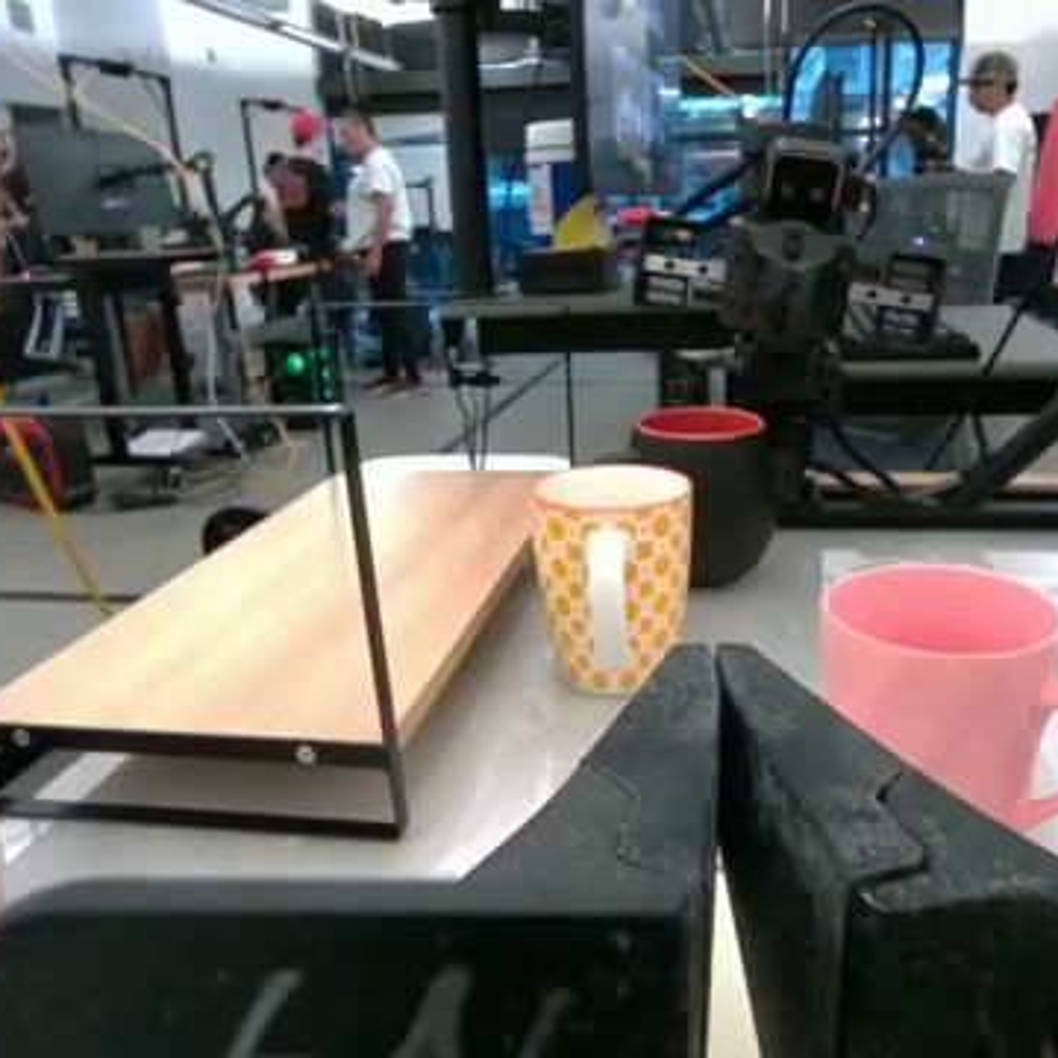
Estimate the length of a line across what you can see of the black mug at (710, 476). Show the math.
Real span ≈ 11.7 cm
Opposite edges: (669, 409), (759, 554)
Span in pixels = √((759 − 669)² + (554 − 409)²) = 171 px
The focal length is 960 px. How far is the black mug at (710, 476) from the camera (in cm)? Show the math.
Depth = focal length × real span ÷ span in pixels = 960 × 11.7 ÷ 171 = 65.7 cm
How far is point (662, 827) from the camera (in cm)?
6.6
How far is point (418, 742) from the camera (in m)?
0.47
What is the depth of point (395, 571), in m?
0.56
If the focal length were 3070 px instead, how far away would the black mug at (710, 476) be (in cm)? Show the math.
Depth = focal length × real span ÷ span in pixels = 3070 × 11.7 ÷ 171 = 210.1 cm
